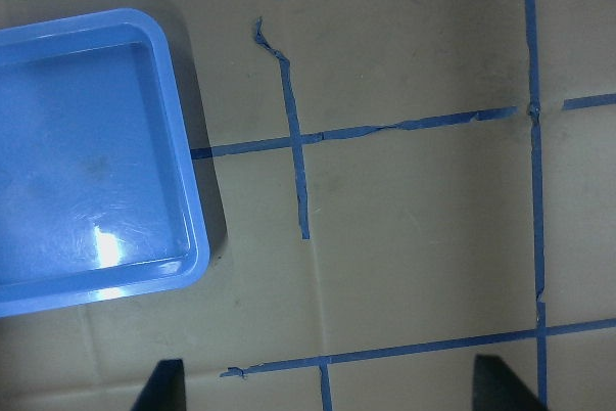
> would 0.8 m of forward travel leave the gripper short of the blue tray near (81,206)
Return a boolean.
false
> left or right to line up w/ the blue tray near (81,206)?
Confirmed: left.
